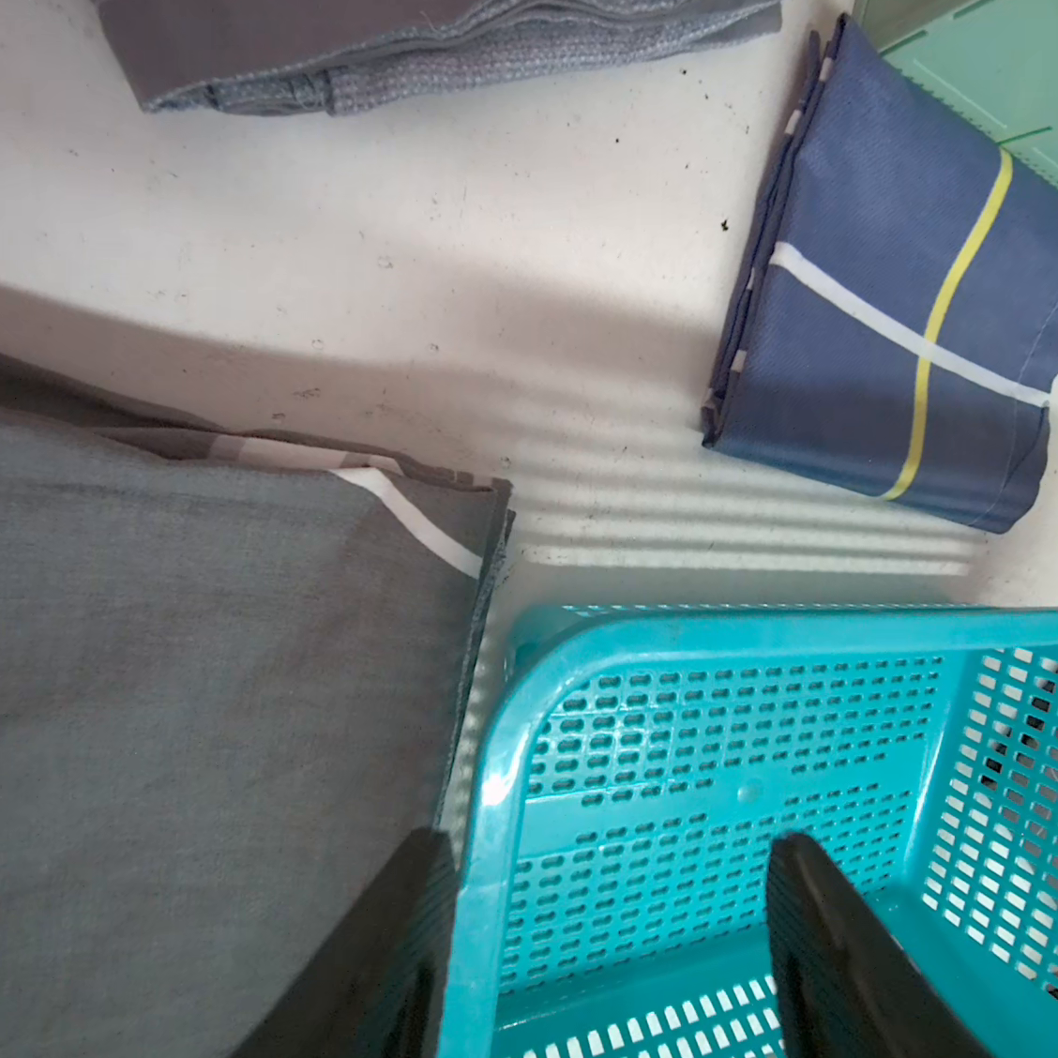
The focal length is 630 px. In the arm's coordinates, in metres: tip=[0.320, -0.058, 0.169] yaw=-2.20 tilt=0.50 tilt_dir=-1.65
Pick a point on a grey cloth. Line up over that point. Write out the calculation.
Grey cloth: at (45, 690)
Going straight down, the gripper lands at: (506, 700)
Gap right in the image ~ -0.108 m
Gap up in the image ~ -0.010 m
Image right, in the arm's axes = (cos(yaw), sin(yaw)) = (cos(-2.20), sin(-2.20)) = (-0.589, -0.808)
Image up, in the arm's axes = (-sin(yaw), cos(yaw)) = (0.808, -0.589)
Move = gap right * image right + gap up * image up = -0.108 * (-0.589, -0.808) + (-0.010) * (0.808, -0.589) = (0.056, 0.093) m
Target = tip + move = (0.320, -0.058) + (0.056, 0.093) = (0.376, 0.035) m
Length of the move = sqrt(0.056**2 + 0.093**2) = 0.109 m
Lined up already (within 0.02 m)? 0.109 >= 0.02, so no
